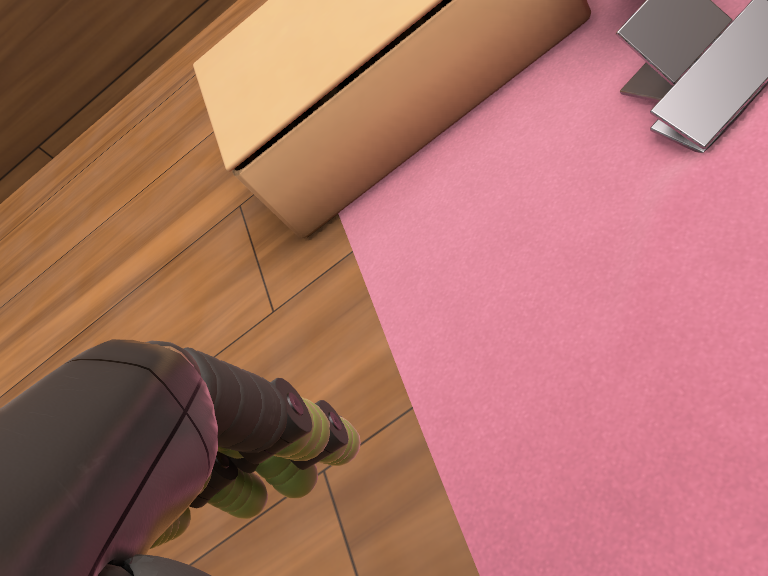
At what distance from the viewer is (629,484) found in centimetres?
26.9

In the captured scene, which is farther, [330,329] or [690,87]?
[330,329]

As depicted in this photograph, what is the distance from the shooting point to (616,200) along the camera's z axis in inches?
13.51

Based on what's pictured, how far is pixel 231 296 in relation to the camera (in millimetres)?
471

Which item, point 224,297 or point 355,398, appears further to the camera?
point 224,297

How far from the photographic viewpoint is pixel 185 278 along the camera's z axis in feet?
1.681

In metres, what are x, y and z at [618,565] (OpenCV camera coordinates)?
(0.082, 0.097, 0.256)

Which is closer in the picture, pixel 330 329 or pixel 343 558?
pixel 343 558

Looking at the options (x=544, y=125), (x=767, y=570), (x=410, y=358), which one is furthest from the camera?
(x=544, y=125)

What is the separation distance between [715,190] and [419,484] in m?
0.181

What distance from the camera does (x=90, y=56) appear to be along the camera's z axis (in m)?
1.330

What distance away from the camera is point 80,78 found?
1.348 m

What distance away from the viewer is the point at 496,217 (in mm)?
380

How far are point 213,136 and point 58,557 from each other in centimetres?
55.8

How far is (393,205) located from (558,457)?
0.193 m

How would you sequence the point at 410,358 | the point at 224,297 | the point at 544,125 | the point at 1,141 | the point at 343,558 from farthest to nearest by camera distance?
the point at 1,141, the point at 224,297, the point at 544,125, the point at 410,358, the point at 343,558

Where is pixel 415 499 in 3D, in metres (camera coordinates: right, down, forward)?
(0.014, 0.091, 0.315)

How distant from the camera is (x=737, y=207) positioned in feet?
1.005

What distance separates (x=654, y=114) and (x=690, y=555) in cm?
19.1

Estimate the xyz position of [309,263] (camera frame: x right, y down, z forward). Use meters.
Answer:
(-0.045, -0.015, 0.445)

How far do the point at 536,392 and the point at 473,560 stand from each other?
0.073 metres

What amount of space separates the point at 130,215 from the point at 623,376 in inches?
17.90

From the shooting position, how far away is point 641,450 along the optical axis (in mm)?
273
